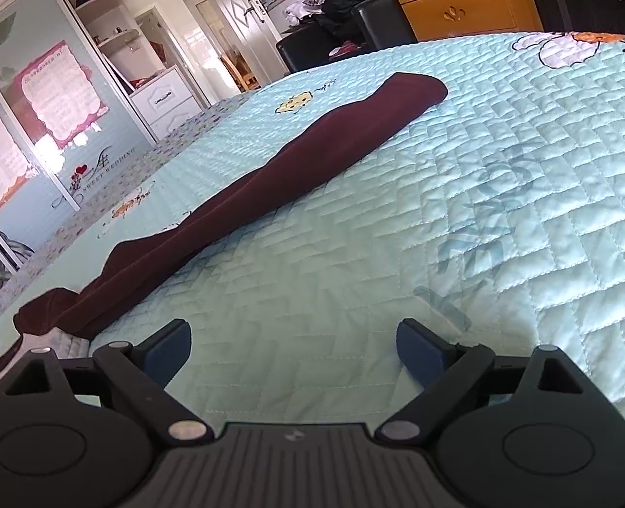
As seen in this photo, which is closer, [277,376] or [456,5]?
[277,376]

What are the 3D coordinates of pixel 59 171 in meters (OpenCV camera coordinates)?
(-1.595, -0.516, 1.840)

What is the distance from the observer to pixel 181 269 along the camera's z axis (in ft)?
0.817

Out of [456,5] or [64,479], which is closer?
[64,479]

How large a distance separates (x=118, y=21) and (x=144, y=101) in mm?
935

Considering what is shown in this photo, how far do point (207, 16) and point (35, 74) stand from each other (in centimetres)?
177.3

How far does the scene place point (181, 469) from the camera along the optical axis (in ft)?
0.153

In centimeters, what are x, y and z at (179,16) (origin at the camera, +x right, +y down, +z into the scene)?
(-119.9, -216.5, 263.6)

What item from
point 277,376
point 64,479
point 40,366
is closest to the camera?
point 64,479

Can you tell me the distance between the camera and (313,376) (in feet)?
0.394

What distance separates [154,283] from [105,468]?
21.8 centimetres

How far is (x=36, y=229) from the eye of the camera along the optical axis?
1830mm

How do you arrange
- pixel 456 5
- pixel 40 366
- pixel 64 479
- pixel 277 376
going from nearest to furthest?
pixel 64 479 < pixel 40 366 < pixel 277 376 < pixel 456 5

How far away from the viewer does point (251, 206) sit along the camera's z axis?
0.233m

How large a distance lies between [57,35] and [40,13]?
0.246 metres

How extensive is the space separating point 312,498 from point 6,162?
100.68 inches

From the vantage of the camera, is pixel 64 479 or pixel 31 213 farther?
pixel 31 213

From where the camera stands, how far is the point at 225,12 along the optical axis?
8.584ft

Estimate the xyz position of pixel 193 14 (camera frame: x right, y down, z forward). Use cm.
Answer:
(-109.0, -221.7, 269.4)

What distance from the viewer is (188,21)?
2694 millimetres

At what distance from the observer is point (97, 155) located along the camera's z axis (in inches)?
77.58

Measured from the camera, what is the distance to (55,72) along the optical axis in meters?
1.668

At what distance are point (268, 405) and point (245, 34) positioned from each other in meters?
3.271
